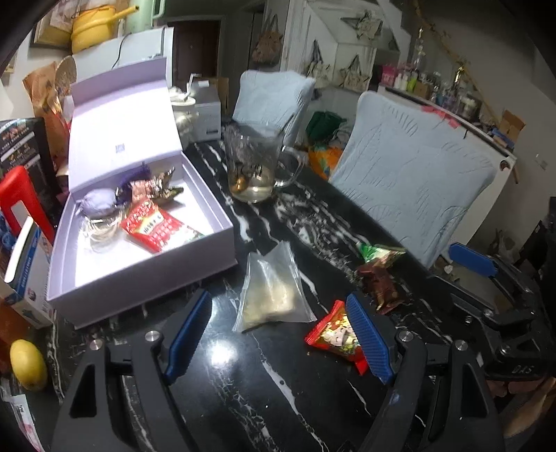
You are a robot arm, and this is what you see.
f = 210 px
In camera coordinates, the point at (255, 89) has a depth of 74.2 cm.
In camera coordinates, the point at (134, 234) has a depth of 23.2 cm.
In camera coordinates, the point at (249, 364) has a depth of 16.4 cm.
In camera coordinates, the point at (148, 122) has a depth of 30.0 cm.
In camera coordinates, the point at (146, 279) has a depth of 17.5 cm.
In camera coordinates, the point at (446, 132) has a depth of 39.1 cm.
